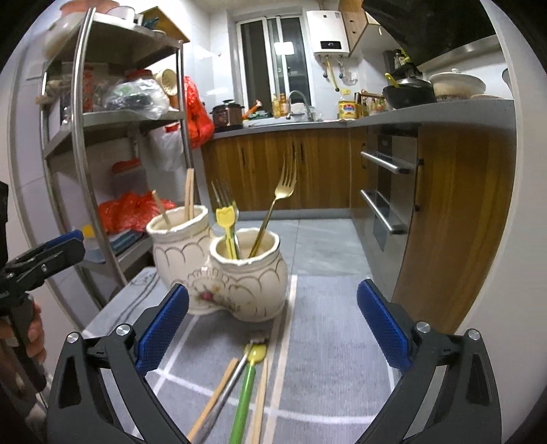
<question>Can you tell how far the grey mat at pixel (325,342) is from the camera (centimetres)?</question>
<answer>Roughly 20.8 centimetres.</answer>
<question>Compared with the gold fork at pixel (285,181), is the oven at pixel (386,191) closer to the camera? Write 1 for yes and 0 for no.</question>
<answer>0</answer>
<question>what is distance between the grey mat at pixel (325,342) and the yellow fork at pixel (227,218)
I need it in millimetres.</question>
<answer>Best guess: 189 millimetres.</answer>
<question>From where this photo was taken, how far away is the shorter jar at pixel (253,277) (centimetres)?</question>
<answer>About 21.4 centimetres.</answer>
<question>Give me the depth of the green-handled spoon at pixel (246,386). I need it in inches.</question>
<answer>6.3 inches or so.</answer>
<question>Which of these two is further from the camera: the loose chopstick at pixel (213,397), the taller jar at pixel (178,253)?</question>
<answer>The taller jar, it's more distant.</answer>
